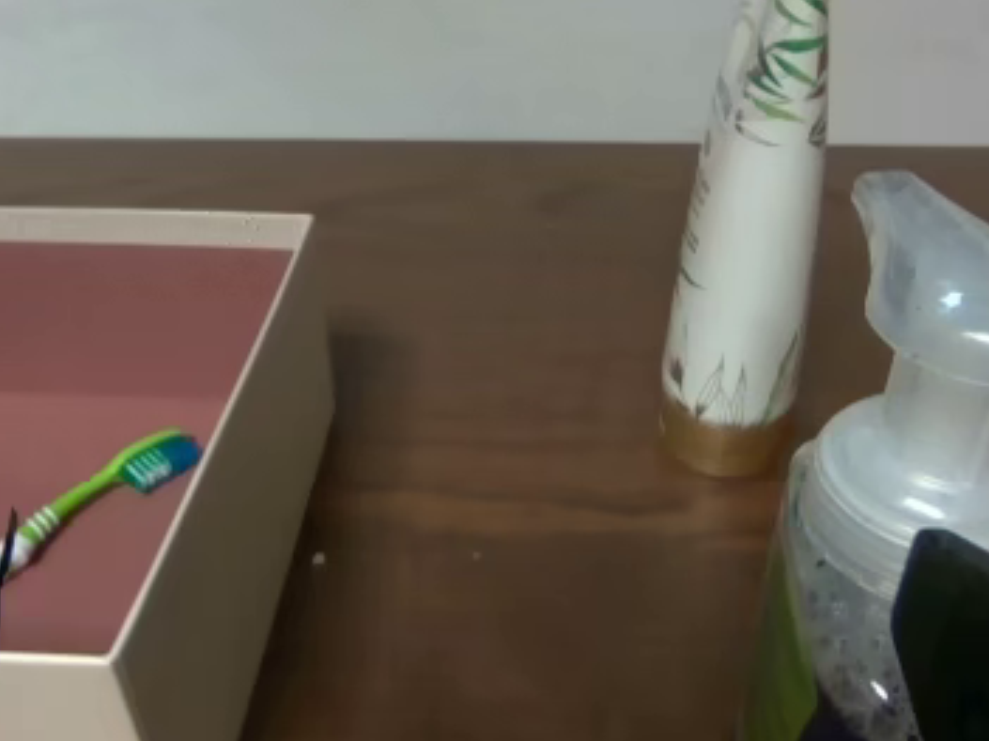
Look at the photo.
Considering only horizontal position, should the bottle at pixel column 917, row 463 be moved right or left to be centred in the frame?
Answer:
left
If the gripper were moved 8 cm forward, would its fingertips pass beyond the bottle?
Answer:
yes
